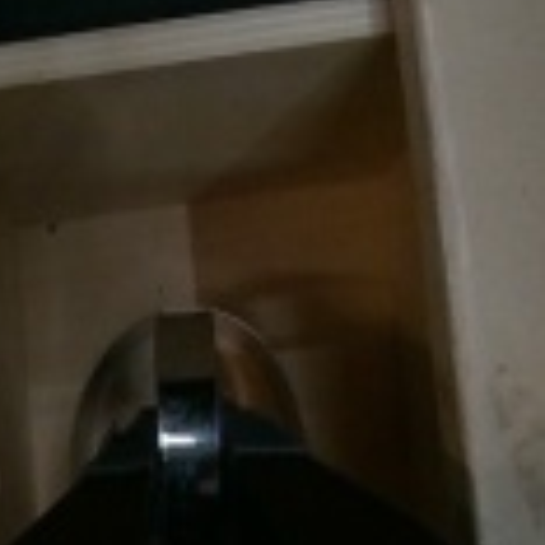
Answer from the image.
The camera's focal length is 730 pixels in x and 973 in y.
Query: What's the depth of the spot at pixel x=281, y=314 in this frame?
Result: Somewhere near 207 mm.
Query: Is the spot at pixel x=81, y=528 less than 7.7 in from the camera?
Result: Yes
